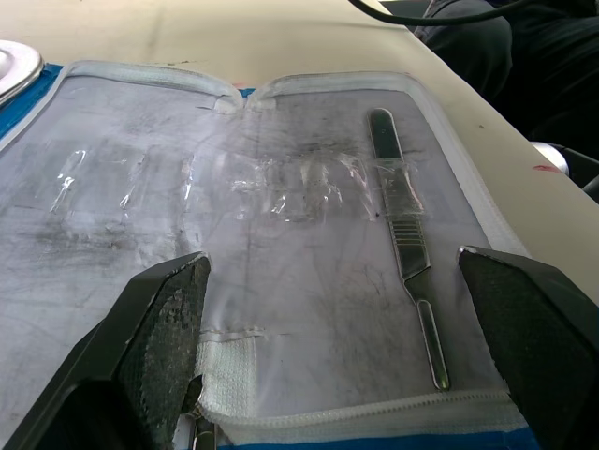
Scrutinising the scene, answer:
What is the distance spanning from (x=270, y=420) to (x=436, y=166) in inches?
3.88

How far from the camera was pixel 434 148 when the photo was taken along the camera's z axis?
14.0cm

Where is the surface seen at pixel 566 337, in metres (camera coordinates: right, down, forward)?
(0.044, 0.019, 0.061)

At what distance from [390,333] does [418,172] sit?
63 millimetres

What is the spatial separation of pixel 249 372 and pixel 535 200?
0.111m

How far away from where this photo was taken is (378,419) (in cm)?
7.4

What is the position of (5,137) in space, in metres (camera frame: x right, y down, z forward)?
(-0.113, -0.032, 0.138)

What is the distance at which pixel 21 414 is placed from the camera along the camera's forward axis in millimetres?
73

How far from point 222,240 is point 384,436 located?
0.213 ft

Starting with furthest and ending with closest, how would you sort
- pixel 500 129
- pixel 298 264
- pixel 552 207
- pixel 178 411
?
pixel 500 129 → pixel 552 207 → pixel 298 264 → pixel 178 411

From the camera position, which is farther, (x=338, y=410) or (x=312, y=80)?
(x=312, y=80)

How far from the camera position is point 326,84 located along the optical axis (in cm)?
17.4

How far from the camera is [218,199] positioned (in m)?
0.118

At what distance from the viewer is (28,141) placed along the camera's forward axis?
137mm

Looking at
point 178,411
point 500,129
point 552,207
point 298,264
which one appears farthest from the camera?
point 500,129

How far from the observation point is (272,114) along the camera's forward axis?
0.159 m

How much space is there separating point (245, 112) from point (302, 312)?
10.0 centimetres

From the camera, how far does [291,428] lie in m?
0.076

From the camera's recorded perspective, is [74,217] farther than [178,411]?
Yes

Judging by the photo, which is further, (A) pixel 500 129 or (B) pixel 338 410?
(A) pixel 500 129

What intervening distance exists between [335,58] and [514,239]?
16.3cm

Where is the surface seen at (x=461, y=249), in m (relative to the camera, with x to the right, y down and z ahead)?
(0.043, 0.007, 0.100)

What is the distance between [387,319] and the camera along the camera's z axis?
0.295 feet
